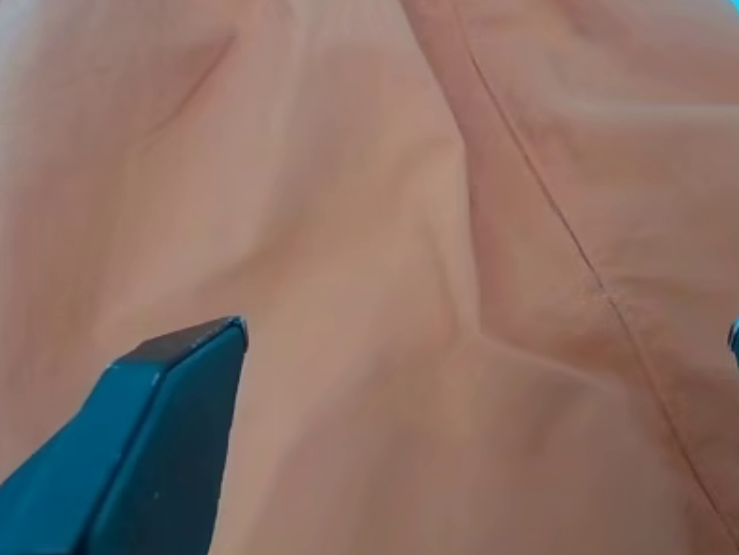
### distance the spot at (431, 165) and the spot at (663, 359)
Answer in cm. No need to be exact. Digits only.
7

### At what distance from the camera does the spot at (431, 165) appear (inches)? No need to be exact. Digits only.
7

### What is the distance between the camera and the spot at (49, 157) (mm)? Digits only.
175

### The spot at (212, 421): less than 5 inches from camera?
Yes

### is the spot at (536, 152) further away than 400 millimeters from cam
No

